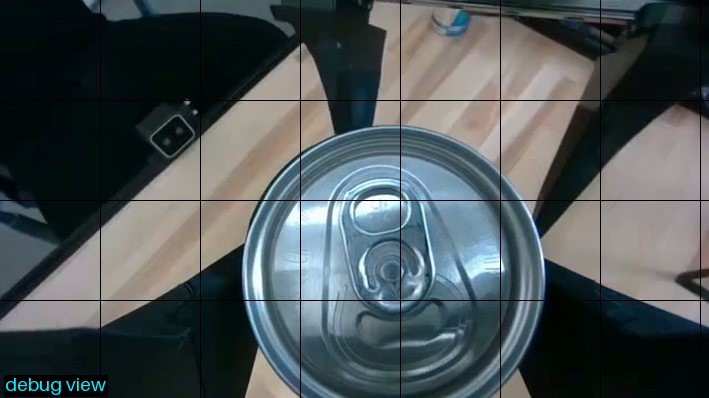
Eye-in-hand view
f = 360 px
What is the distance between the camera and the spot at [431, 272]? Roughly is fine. Roughly 7cm.
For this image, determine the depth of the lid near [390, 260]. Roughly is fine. Roughly 7cm.
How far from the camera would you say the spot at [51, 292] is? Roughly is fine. Roughly 38cm.
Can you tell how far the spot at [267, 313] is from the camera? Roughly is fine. Roughly 7cm.
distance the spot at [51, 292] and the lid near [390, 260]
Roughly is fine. Roughly 46cm.
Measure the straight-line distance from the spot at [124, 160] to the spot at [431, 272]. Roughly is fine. Roughly 47cm.
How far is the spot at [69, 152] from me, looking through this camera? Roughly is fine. Roughly 44cm.
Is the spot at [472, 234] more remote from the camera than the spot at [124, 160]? No.
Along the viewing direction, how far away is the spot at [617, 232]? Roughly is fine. Roughly 39cm.
